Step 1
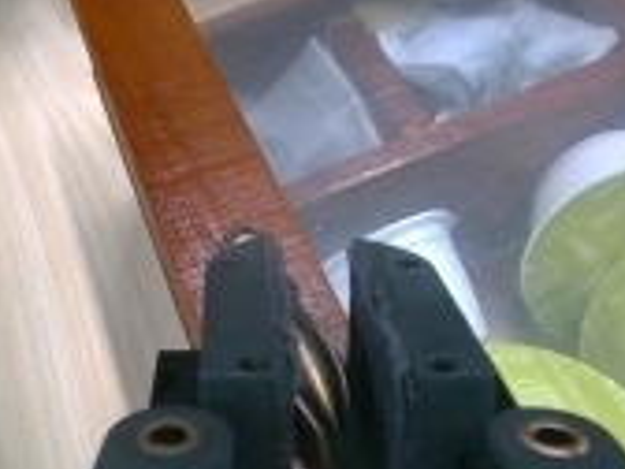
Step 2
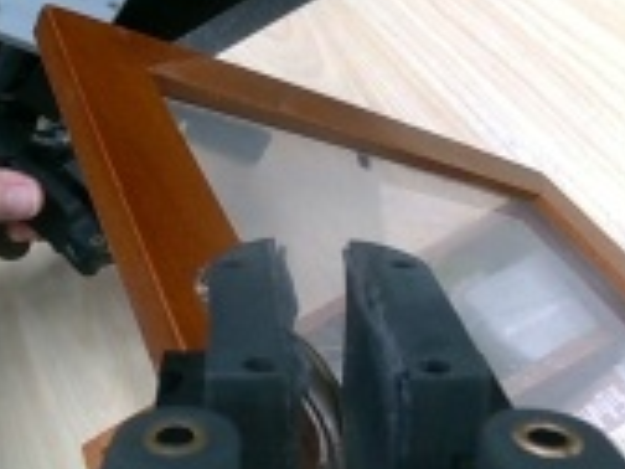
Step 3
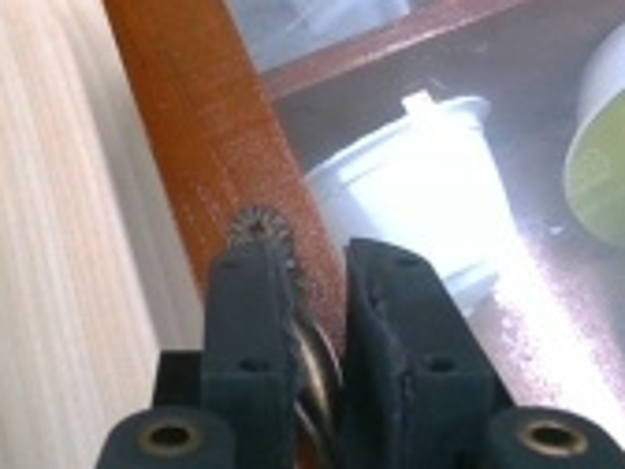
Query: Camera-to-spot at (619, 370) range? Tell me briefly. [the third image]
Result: About 146 mm from the camera.
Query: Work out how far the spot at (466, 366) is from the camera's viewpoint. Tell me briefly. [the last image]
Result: It's 80 mm away.
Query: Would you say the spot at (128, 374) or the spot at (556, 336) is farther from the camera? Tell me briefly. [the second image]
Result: The spot at (128, 374).
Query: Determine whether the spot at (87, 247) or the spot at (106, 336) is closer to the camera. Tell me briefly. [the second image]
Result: The spot at (87, 247) is nearer.
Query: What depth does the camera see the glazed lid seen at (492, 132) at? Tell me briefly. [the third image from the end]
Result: Close to 185 mm.
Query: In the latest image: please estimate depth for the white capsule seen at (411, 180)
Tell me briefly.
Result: Roughly 148 mm.
